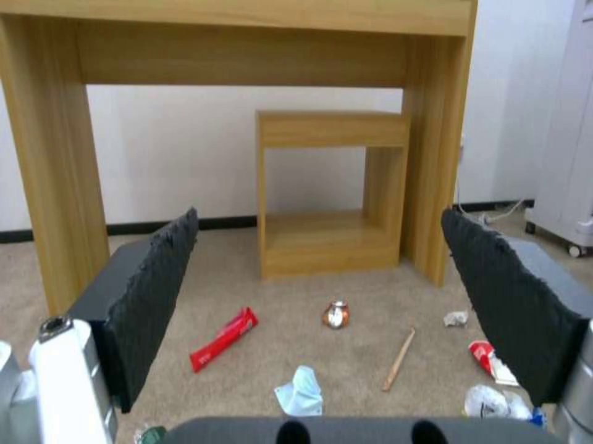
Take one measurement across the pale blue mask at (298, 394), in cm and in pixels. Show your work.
True size ≈ 10.0 cm
Opposite edges: (278, 402), (319, 387)
Apparent size = √((319 − 278)² + (402 − 387)²) = 44 px
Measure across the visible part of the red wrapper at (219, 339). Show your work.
True size ≈ 21.5 cm
Opposite edges: (191, 362), (253, 313)
Apparent size = √((253 − 191)² + (362 − 313)²) = 79 px
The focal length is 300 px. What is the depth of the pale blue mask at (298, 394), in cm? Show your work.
Depth = focal length × true size ÷ apparent size = 300 × 10.0 ÷ 44 = 68.2 cm
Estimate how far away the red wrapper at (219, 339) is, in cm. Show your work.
Depth = focal length × true size ÷ apparent size = 300 × 21.5 ÷ 79 = 81.6 cm
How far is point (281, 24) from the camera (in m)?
0.869
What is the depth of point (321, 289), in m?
1.119
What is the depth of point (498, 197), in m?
1.863
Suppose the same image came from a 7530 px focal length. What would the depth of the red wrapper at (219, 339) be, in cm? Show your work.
Depth = focal length × true size ÷ apparent size = 7530 × 21.5 ÷ 79 = 2049.3 cm
